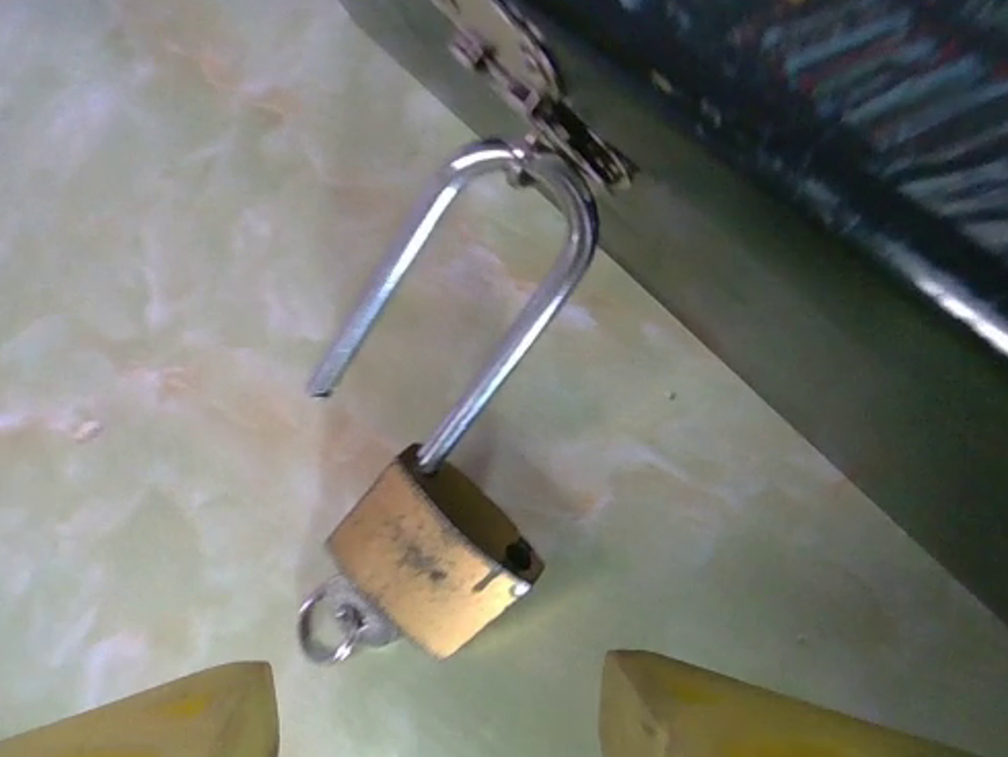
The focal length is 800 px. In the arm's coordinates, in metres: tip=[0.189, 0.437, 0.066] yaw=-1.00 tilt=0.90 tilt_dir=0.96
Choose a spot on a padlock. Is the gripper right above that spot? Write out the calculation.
Padlock: at (428, 554)
Going straight down, the gripper lands at: (566, 694)
Error right in the picture ≈ -0.013 m
Error up in the picture ≈ 0.022 m
Picture right, in the arm's axes = (cos(yaw), sin(yaw)) = (cos(-1.00), sin(-1.00)) = (0.540, -0.841)
Picture up, in the arm's axes = (-sin(yaw), cos(yaw)) = (0.841, 0.540)
Move = error right · picture right + error up · picture up = -0.013 · (0.540, -0.841) + 0.022 · (0.841, 0.540) = (0.011, 0.023) m
Goal = tip + move = (0.189, 0.437) + (0.011, 0.023) = (0.200, 0.460) m
Length of the move = √(0.011² + 0.023²) = 0.025 m
Lined up (within 0.02 m)? 0.025 ≥ 0.02, so no
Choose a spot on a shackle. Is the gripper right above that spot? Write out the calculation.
Shackle: at (531, 311)
Going straight down, the gripper lands at: (566, 694)
Error right in the picture ≈ 0.012 m, after correcting for the viewing angle (in raw pixels, the point is left of the landing spot)
Error up in the picture ≈ 0.050 m
Picture right, in the arm's axes = (cos(yaw), sin(yaw)) = (cos(-1.00), sin(-1.00)) = (0.540, -0.841)
Picture up, in the arm's axes = (-sin(yaw), cos(yaw)) = (0.841, 0.540)
Move = error right · picture right + error up · picture up = 0.012 · (0.540, -0.841) + 0.050 · (0.841, 0.540) = (0.049, 0.017) m
Goal = tip + move = (0.189, 0.437) + (0.049, 0.017) = (0.238, 0.454) m
Length of the move = √(0.049² + 0.017²) = 0.052 m
Lined up (within 0.02 m)? 0.052 ≥ 0.02, so no
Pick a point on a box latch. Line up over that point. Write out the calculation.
Box latch: at (523, 81)
Going straight down, the gripper lands at: (566, 694)
Error right in the picture ≈ 0.024 m, after correcting for the viewing angle (in raw pixels, the point is left of the landing spot)
Error up in the picture ≈ 0.061 m
Picture right, in the arm's axes = (cos(yaw), sin(yaw)) = (cos(-1.00), sin(-1.00)) = (0.540, -0.841)
Picture up, in the arm's axes = (-sin(yaw), cos(yaw)) = (0.841, 0.540)
Move = error right · picture right + error up · picture up = 0.024 · (0.540, -0.841) + 0.061 · (0.841, 0.540) = (0.064, 0.013) m
Goal = tip + move = (0.189, 0.437) + (0.064, 0.013) = (0.253, 0.450) m
Length of the move = √(0.064² + 0.013²) = 0.065 m
Lined up before moving (within 0.02 m)? 0.065 ≥ 0.02, so no
